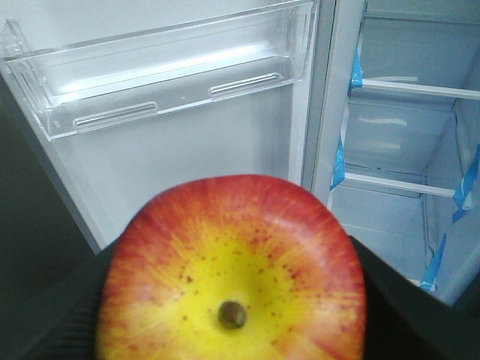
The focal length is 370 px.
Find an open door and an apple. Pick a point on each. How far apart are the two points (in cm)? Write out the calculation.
Open door: at (188, 157), depth ≈ 49.9 cm
Apple: at (233, 256), depth ≈ 9.0 cm
Gap across the image ≈ 7.4 cm
Depth gap = 49.9 - 9.0 = 40.9 cm
Total distance = √(gap across the image² + depth gap²) = √(7.4² + 40.9²) = 41.6 cm
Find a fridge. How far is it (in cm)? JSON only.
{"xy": [390, 217], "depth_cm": 120.6}
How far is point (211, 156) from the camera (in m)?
0.512
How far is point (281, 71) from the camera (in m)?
0.387
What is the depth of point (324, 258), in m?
0.089
